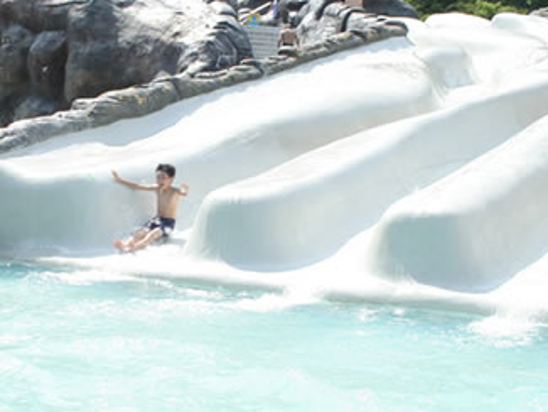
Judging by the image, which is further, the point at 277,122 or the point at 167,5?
the point at 167,5

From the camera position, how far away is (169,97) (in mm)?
10900

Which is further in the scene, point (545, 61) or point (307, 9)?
point (307, 9)

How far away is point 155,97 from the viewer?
10791 millimetres

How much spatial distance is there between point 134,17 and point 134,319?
675 centimetres

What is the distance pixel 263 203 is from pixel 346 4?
7846 millimetres

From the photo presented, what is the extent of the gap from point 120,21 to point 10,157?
3526 millimetres

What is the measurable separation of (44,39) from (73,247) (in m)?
4.90

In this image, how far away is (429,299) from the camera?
690 centimetres

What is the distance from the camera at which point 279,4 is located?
17.3 metres

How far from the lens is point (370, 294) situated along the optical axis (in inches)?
280

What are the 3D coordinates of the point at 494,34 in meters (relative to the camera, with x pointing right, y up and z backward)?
(3.15, 2.44, -13.92)

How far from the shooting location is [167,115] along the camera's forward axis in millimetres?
10682

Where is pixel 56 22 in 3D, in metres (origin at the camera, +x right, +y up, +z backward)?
(-2.89, 2.43, -12.94)

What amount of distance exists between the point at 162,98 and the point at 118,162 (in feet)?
5.74

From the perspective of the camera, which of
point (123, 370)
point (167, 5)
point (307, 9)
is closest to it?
point (123, 370)

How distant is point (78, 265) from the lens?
337 inches

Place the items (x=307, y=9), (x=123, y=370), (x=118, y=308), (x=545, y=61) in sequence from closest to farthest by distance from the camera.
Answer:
(x=123, y=370)
(x=118, y=308)
(x=545, y=61)
(x=307, y=9)

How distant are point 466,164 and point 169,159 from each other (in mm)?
2779

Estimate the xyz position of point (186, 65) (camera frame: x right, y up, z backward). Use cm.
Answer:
(-105, 169, -1173)

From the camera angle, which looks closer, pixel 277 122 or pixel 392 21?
pixel 277 122

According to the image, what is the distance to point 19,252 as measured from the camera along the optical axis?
29.7 ft

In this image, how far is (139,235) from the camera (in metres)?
8.72
